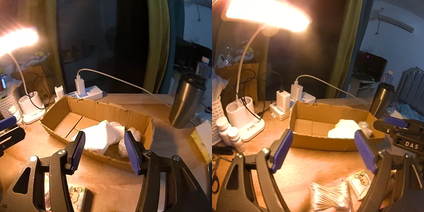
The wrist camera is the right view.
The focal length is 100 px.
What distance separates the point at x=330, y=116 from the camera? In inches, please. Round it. 13 in
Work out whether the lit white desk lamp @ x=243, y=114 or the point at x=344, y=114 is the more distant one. the point at x=344, y=114
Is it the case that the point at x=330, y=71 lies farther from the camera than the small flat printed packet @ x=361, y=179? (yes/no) yes
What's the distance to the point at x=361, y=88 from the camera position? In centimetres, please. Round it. 122 cm
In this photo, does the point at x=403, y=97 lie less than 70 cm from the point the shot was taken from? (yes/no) no
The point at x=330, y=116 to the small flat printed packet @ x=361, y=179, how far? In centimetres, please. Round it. 22 cm
